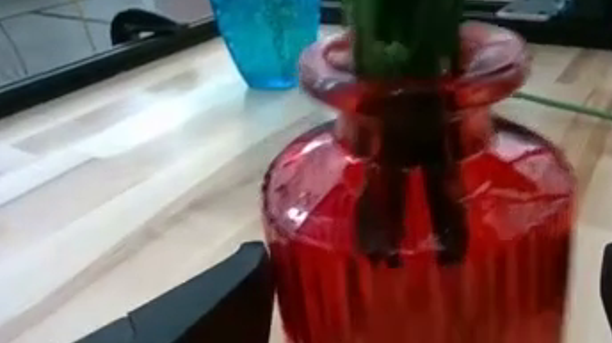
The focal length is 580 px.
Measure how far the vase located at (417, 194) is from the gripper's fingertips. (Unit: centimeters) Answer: 3.4 cm
